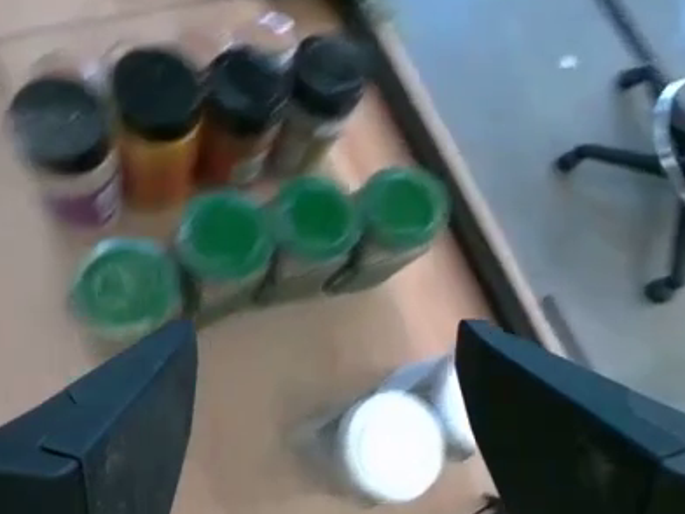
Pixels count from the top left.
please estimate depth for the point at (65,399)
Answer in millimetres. Relative to the camera, the point at (65,399) sits at a depth of 68 millimetres.
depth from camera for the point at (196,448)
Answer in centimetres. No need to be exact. The point at (196,448) sits 32 centimetres from the camera.
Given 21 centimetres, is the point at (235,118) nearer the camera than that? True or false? False
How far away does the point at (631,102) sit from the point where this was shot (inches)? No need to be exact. The point at (631,102) lies at roughly 69 inches from the camera.
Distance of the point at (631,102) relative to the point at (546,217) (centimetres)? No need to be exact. The point at (546,217) and the point at (631,102) are 52 centimetres apart.
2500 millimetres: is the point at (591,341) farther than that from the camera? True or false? False
